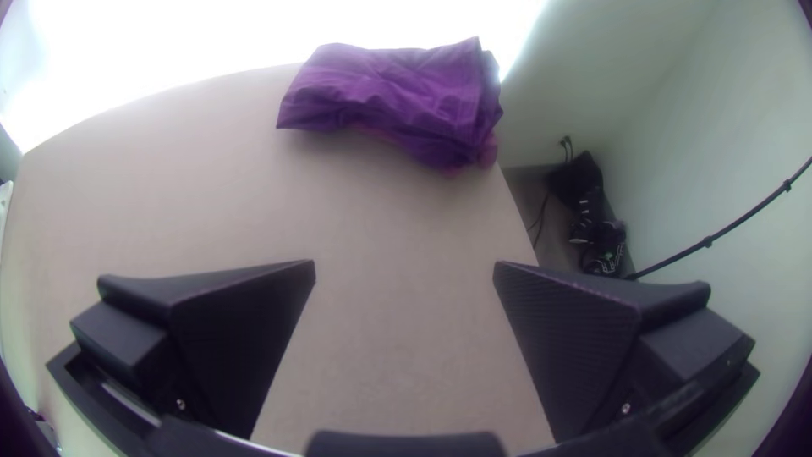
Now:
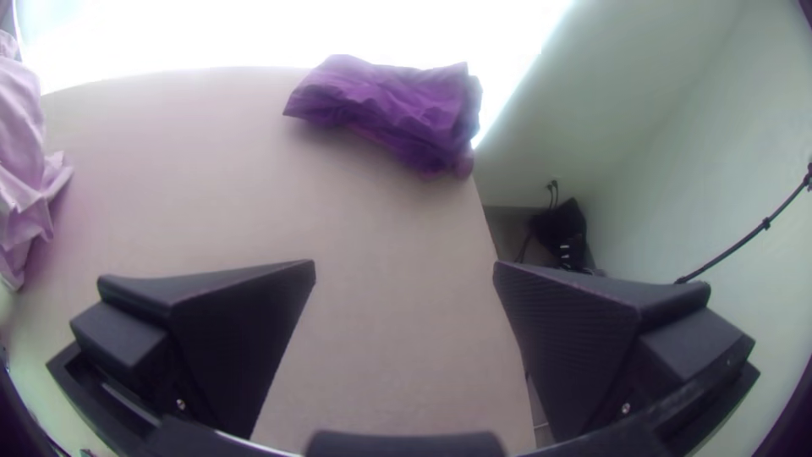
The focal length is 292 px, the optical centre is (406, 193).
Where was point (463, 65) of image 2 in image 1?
[475, 40]
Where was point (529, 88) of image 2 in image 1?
[536, 47]
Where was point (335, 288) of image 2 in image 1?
[370, 319]
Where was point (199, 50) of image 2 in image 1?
[175, 63]
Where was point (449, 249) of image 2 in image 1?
[484, 252]
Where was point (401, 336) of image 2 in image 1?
[446, 356]
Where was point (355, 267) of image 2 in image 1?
[388, 291]
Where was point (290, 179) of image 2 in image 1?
[299, 202]
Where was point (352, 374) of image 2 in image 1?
[402, 403]
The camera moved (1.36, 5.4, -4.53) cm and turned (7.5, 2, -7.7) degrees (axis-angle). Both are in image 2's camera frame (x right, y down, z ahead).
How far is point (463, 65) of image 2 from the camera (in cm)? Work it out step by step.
In image 1: (475, 40)
Lens distortion: too large to triangulate
Depth ~ 40.5 cm
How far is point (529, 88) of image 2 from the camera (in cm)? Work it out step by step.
In image 1: (536, 47)
Lens distortion: too large to triangulate
Depth ~ 84.5 cm
